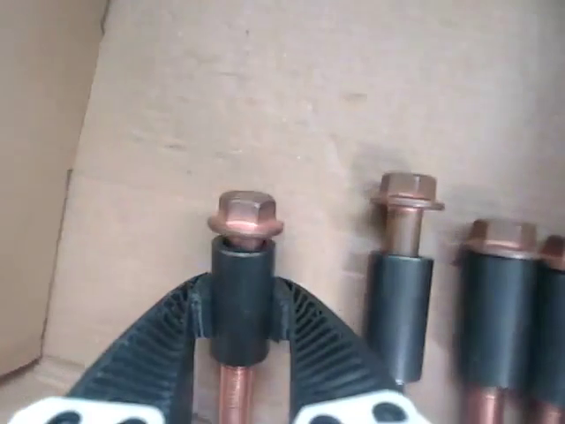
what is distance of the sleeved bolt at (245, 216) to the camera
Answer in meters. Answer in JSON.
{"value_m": 0.107}
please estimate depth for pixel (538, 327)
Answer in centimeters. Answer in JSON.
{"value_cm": 11.3}
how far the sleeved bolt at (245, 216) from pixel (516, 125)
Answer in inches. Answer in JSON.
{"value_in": 3.7}
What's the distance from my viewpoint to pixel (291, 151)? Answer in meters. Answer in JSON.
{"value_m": 0.139}
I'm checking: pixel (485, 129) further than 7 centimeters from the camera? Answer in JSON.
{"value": true}
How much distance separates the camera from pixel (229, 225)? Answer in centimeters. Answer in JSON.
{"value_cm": 10.7}
